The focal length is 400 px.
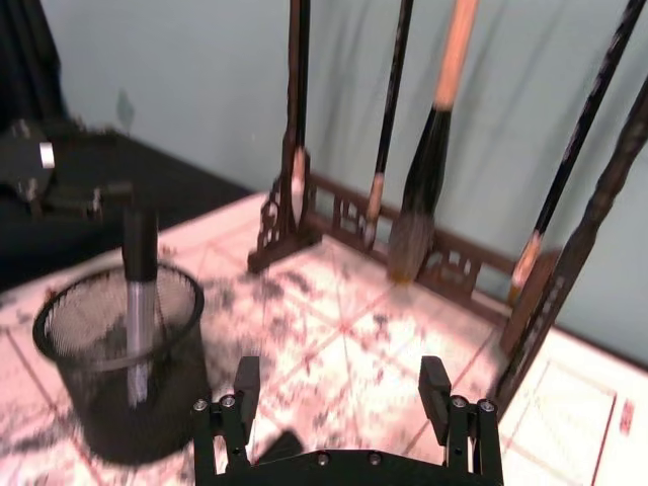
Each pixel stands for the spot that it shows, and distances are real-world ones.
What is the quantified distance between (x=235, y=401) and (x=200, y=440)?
1.7cm

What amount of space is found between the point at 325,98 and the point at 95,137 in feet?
0.78

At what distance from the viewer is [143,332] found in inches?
9.92

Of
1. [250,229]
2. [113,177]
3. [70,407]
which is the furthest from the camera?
[113,177]

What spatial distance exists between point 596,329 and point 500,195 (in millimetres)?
150

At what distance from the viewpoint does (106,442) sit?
0.23m

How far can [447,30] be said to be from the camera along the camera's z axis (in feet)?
1.15

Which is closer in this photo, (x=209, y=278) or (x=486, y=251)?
(x=486, y=251)

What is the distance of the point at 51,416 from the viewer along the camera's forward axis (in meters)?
0.27

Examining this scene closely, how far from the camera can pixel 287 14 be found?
0.44 metres

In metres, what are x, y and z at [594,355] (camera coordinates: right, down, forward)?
(0.236, 0.097, 0.341)

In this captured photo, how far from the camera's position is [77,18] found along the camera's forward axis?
0.68 meters

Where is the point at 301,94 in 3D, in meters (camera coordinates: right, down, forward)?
(-0.017, -0.121, 0.323)

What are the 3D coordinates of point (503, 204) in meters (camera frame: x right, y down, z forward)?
(0.172, -0.037, 0.376)

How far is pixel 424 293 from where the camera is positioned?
0.40 metres

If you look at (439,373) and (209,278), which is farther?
(209,278)

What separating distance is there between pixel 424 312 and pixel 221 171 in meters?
0.38

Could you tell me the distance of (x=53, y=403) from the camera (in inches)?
10.81

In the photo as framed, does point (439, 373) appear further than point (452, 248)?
No

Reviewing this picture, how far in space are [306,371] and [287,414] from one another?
39 millimetres

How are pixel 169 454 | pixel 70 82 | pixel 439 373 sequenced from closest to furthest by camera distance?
pixel 439 373
pixel 169 454
pixel 70 82

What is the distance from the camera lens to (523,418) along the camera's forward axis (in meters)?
0.29

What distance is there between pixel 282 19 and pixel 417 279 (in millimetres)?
331
